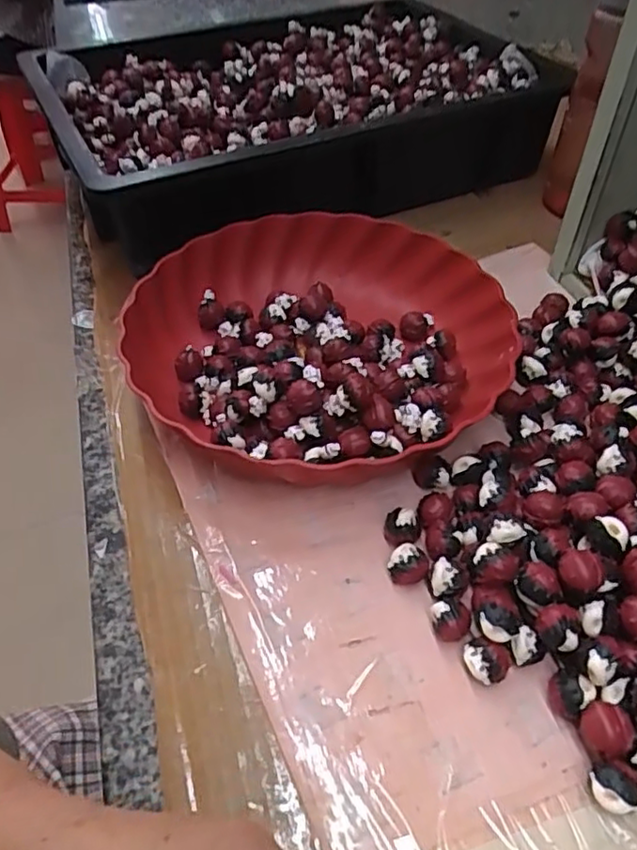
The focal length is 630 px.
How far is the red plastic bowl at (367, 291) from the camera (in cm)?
41.3
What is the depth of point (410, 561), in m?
0.312
